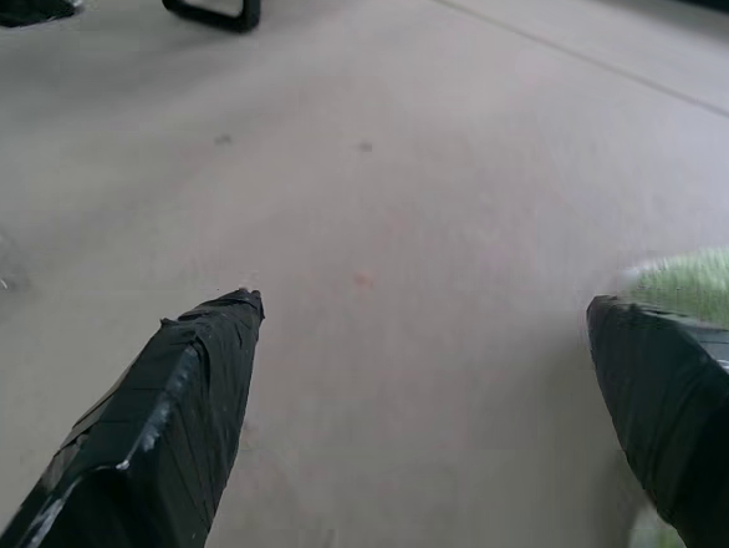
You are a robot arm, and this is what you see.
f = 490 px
What depth does the camera see the point at (159,234) at (inches)? -> 7.6 inches
Depth to the point at (719,458), please. Measure in inches. -> 2.5 inches
Which object has the greater depth, the point at (358,452) or the point at (708,444)? -> the point at (358,452)
Which is nearer to us in this shot, the point at (307,221) or the point at (243,69)? -> the point at (307,221)
Tell me the distance between the camera and the point at (361,147). Measure in inches. -> 8.7 inches
